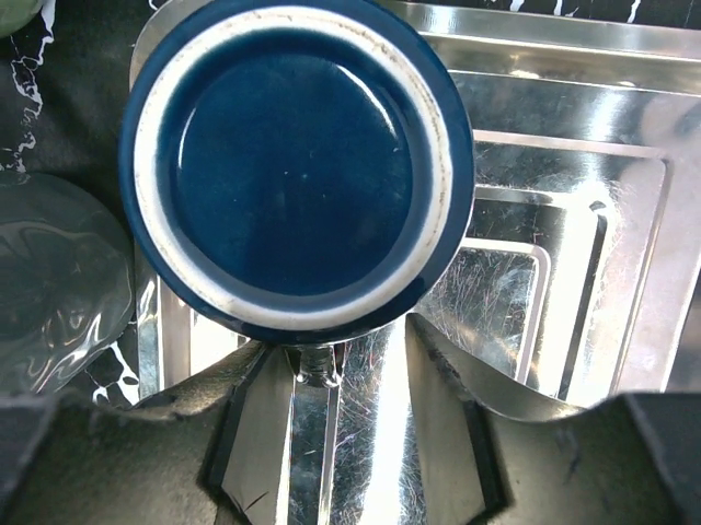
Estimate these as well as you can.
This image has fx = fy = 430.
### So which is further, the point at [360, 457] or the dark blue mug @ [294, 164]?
point at [360, 457]

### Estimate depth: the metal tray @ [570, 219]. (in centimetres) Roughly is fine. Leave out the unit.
18

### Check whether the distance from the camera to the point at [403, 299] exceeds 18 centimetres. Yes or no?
No

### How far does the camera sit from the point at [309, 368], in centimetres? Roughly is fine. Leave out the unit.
13

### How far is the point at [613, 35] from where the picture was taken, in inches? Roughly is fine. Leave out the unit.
6

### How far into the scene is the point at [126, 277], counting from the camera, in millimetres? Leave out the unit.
178

